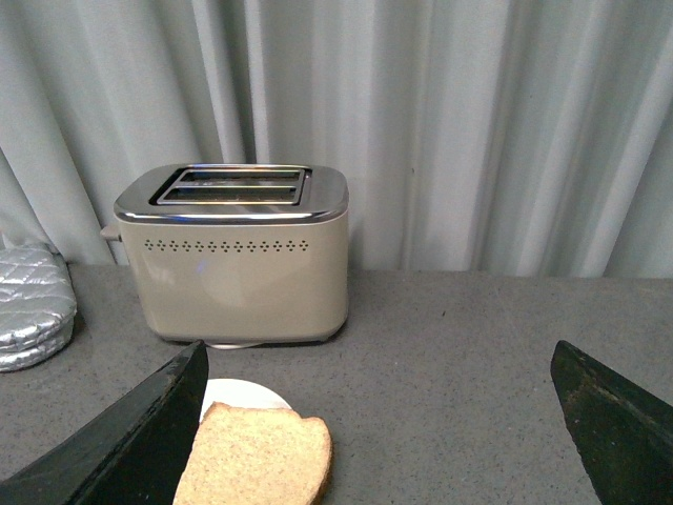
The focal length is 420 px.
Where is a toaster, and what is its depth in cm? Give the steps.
Pixel: (237, 247)
Opposite edges: (127, 256), (347, 256)
Apparent size = 347 − 127 = 220 px
Physical size ≈ 23.5 cm
Depth = focal length × physical size / apparent size = 420 × 23.5 / 220 = 44.9 cm
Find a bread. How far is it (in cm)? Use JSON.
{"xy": [253, 457], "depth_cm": 35.5}
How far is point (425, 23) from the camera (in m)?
0.53
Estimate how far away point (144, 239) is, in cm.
42.3
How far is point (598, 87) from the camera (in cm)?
52.5
